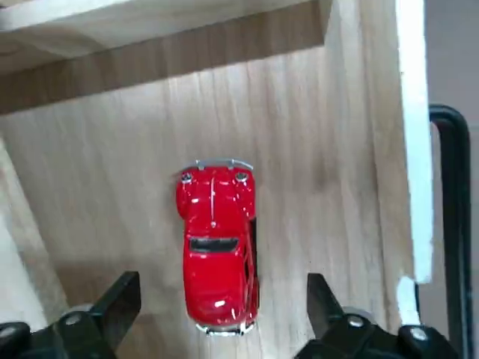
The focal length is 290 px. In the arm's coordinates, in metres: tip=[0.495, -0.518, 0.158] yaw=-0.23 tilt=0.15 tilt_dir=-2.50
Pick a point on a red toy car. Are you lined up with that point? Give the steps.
Red toy car: pixel (216, 251)
Where the gripper would land: (225, 277)
Error right in the image ≈ -0.003 m
Error up in the image ≈ 0.019 m
Image right, in the arm's axes = (cos(yaw), sin(yaw)) = (cos(-0.23), sin(-0.23)) = (0.974, -0.228)
Image up, in the arm's axes = (-sin(yaw), cos(yaw)) = (0.228, 0.974)
Move = error right · image right + error up · image up = -0.003 · (0.974, -0.228) + 0.019 · (0.228, 0.974) = (0.001, 0.019) m
New position = tip + move = (0.495, -0.518) + (0.001, 0.019) = (0.496, -0.499) m
Distance to move = √(0.001² + 0.019²) = 0.019 m
Lined up (within 0.02 m)? 0.019 < 0.02, so yes
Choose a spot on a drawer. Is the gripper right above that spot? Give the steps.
Drawer: pixel (299, 149)
Where the gripper would land: (225, 277)
Error right in the image ≈ 0.039 m
Error up in the image ≈ 0.066 m
Image right, in the arm's axes = (cos(yaw), sin(yaw)) = (cos(-0.23), sin(-0.23)) = (0.974, -0.228)
Image up, in the arm's axes = (-sin(yaw), cos(yaw)) = (0.228, 0.974)
Move = error right · image right + error up · image up = 0.039 · (0.974, -0.228) + 0.066 · (0.228, 0.974) = (0.053, 0.055) m
New position = tip + move = (0.495, -0.518) + (0.053, 0.055) = (0.548, -0.463) m
Distance to move = √(0.053² + 0.055²) = 0.076 m
Lined up (within 0.02 m)? 0.076 ≥ 0.02, so no
